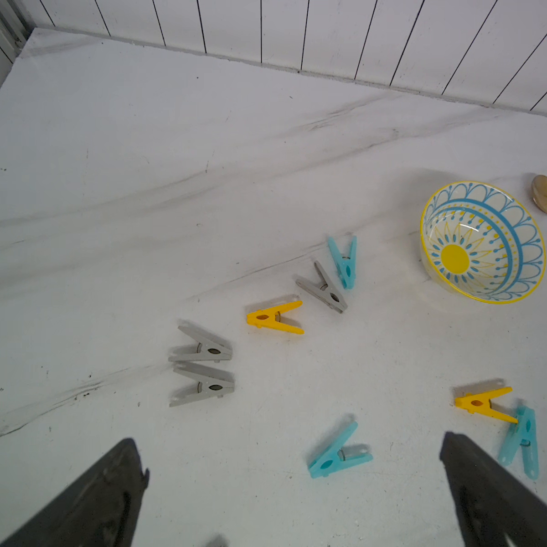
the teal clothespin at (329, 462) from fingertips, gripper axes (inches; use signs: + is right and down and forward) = (+2, +6, +4)
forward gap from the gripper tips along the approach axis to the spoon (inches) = 12
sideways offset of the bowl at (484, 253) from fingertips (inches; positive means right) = +9
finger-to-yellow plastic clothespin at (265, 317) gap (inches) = 8
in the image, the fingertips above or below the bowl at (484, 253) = below
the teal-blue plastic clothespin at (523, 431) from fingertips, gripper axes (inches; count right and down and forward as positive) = (+9, +6, +5)
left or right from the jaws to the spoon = right
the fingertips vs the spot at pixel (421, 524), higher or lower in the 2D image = higher
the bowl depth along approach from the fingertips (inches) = 10
